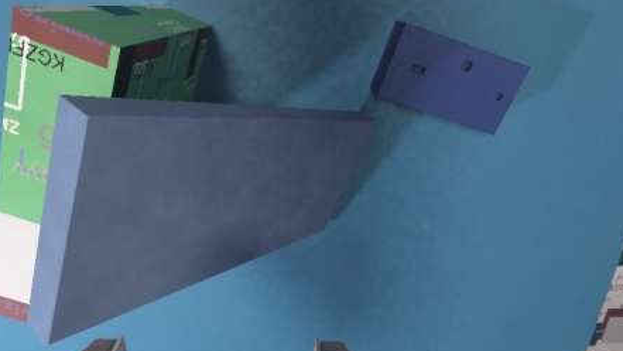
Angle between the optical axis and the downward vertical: 21°
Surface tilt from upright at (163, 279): 35°
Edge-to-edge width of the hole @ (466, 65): 0.8 cm
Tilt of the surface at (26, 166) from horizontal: 0°
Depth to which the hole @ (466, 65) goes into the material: 0.7 cm
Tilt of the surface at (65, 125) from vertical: 55°
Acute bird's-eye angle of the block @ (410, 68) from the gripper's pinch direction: 17°
